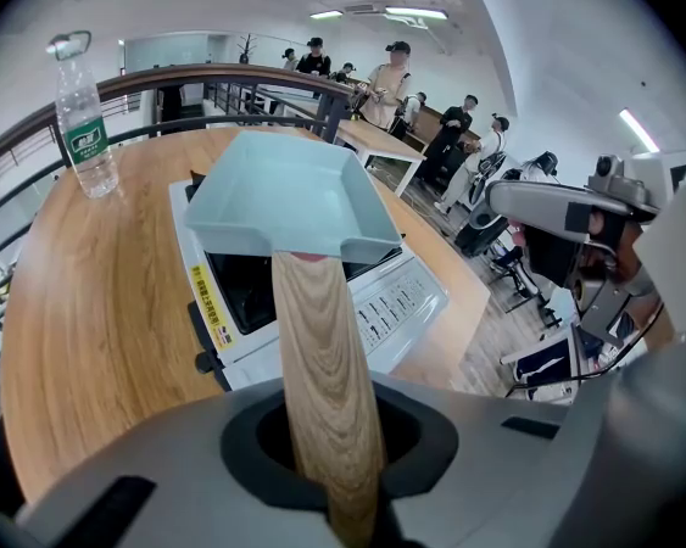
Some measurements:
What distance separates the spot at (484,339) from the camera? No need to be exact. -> 1.48 metres
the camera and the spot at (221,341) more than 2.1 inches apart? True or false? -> true
